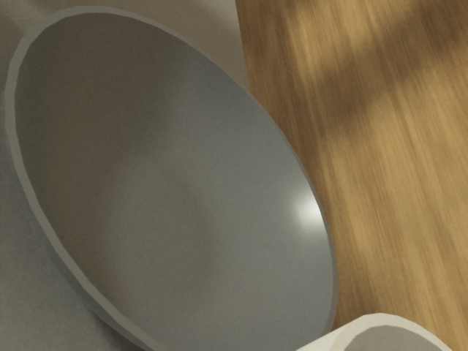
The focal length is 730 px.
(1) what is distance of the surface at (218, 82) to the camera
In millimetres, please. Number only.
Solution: 298
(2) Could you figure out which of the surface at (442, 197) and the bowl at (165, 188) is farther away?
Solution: surface at (442, 197)
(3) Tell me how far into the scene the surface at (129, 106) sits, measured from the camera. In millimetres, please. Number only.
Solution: 280
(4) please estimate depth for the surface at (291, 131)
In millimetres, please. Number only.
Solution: 676
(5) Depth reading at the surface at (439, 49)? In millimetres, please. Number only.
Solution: 578
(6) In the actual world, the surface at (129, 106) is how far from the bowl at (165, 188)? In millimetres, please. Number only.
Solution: 35
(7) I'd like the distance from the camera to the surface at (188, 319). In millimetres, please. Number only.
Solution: 246
